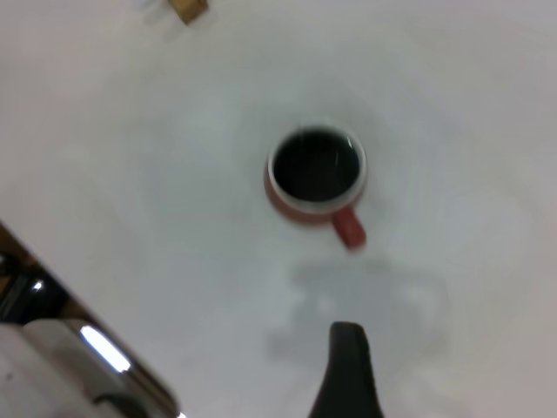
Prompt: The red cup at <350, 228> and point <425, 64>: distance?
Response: 20.0 centimetres or so.

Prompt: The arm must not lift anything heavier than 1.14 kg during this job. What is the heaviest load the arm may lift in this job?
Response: 1.14 kg

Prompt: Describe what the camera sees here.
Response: A red cup with a pale rim and a dark inside stands on a whitish surface, seen from above. A dark, blurry pointed shape comes in from the bottom edge, and a shiny metallic object is partly visible in the lower left corner. A small yellowish-brown item is cut off by the top edge.

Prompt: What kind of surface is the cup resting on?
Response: A flat, whitish surface

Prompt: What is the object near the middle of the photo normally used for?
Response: Drinking from

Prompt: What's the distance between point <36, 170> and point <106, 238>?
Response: My estimate is 10.2 centimetres.

